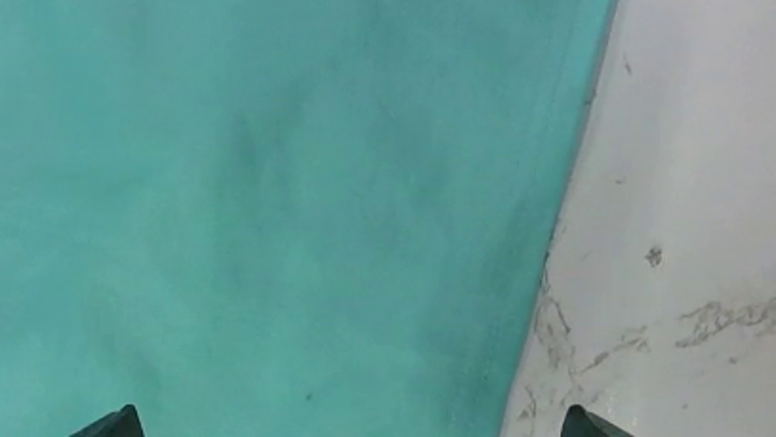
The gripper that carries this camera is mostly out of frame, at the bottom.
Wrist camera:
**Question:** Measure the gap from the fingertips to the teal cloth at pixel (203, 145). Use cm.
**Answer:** Something like 16.1 cm.

